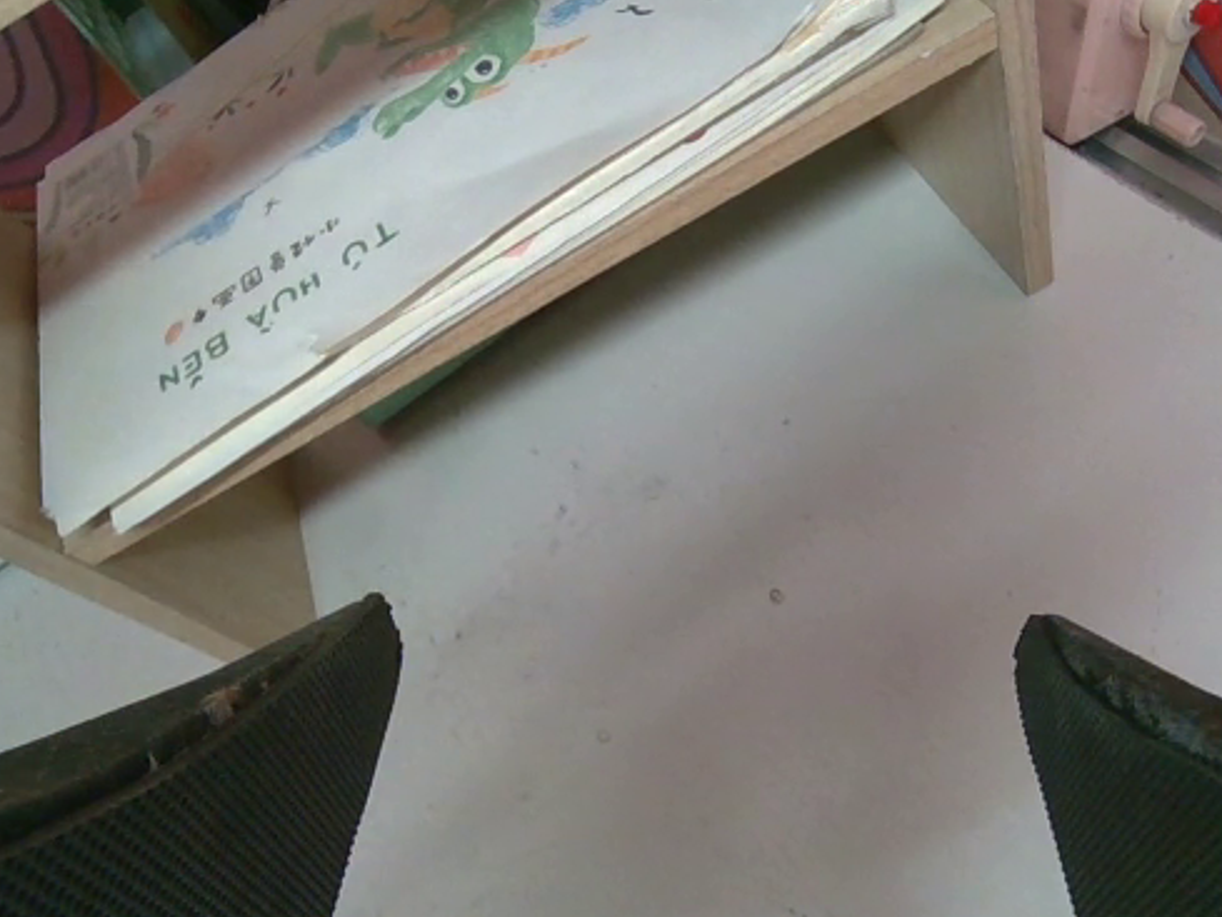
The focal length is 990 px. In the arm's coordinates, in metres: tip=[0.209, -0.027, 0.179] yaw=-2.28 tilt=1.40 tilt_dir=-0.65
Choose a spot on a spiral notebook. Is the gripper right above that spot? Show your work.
Spiral notebook: pixel (506, 78)
Spot straight below the gripper: (901, 850)
Gap right in the picture ≈ -0.079 m
Gap up in the picture ≈ 0.202 m
Picture right, in the arm's axes = (cos(yaw), sin(yaw)) = (cos(-2.28), sin(-2.28)) = (-0.651, -0.759)
Picture up, in the arm's axes = (-sin(yaw), cos(yaw)) = (0.759, -0.651)
Move = gap right × picture right + gap up × picture up = -0.079 × (-0.651, -0.759) + 0.202 × (0.759, -0.651) = (0.205, -0.072) m
Goal = tip + move = (0.209, -0.027) + (0.205, -0.072) = (0.414, -0.099) m
Distance to move = √(0.205² + (-0.072)²) = 0.217 m
Lined up (within 0.02 m)? 0.217 ≥ 0.02, so no
